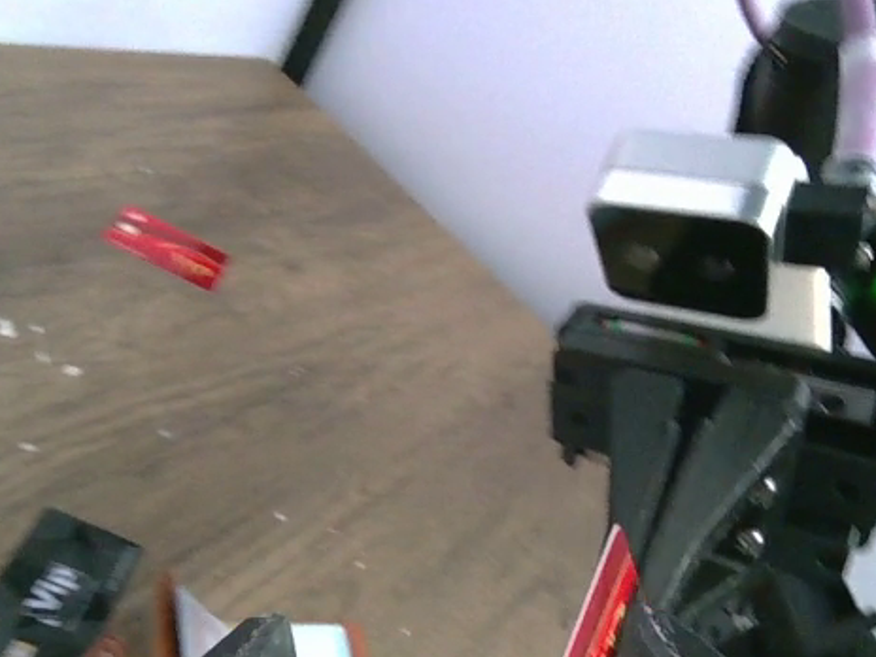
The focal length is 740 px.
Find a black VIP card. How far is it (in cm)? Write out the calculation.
Position in the image: (46, 608)
Edges: (0, 576), (103, 628)
Size in the image = sqrt((103 - 0)^2 + (628 - 576)^2) = 115 px
Physical size ≈ 5.3 cm
Depth = focal length * physical size / size in the image = 740 * 5.3 / 115 = 34.1 cm
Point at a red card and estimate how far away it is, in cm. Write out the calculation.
Position in the image: (155, 240)
Edges: (116, 222), (221, 273)
Size in the image = sqrt((221 - 116)^2 + (273 - 222)^2) = 117 px
Physical size ≈ 8.3 cm
Depth = focal length * physical size / size in the image = 740 * 8.3 / 117 = 52.5 cm
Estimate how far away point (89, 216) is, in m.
0.536
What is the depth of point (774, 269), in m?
0.168
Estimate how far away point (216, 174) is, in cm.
65.6
